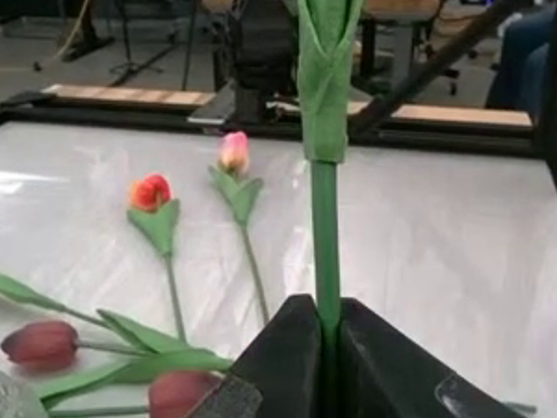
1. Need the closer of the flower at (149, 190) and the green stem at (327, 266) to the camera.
The green stem is closer.
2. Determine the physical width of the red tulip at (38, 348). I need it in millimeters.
My estimate is 44mm.
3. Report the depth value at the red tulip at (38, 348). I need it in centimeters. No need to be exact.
Depth: 39cm.
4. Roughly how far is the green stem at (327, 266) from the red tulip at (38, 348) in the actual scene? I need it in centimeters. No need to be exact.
My estimate is 34cm.
